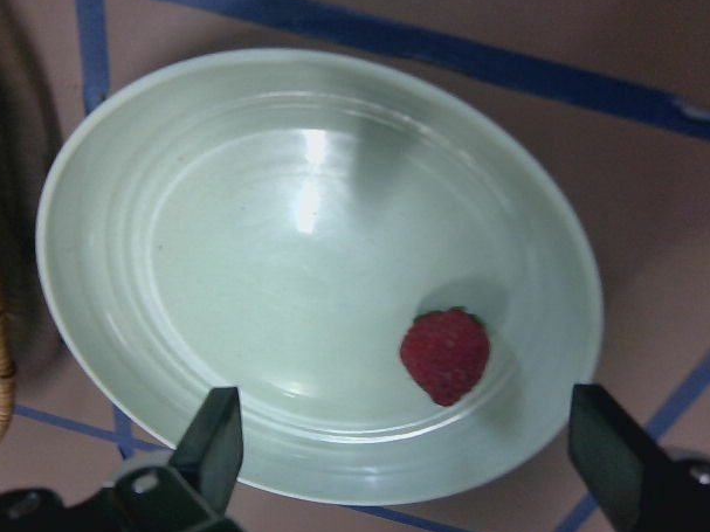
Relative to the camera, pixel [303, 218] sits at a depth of 7.4 in.
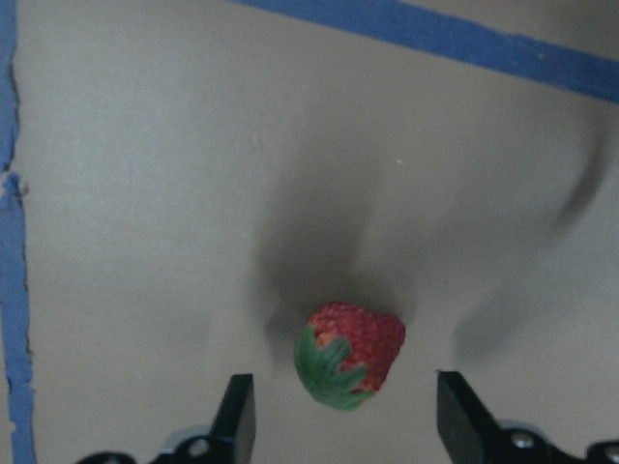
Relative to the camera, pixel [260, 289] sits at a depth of 5.9 in.
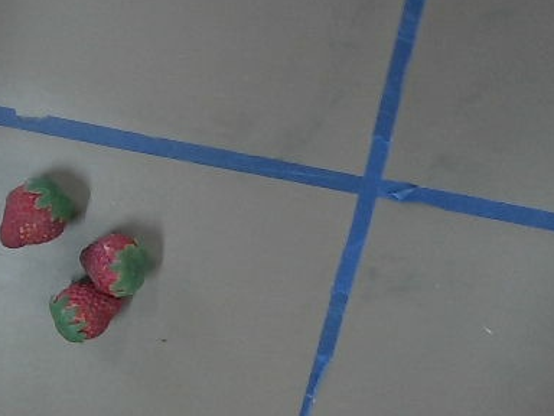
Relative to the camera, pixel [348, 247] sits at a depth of 14.6 in.
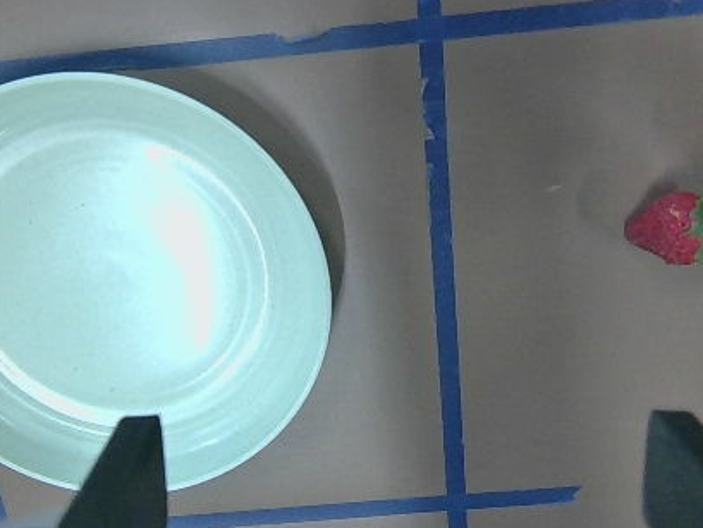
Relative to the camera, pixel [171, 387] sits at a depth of 15.0 in.
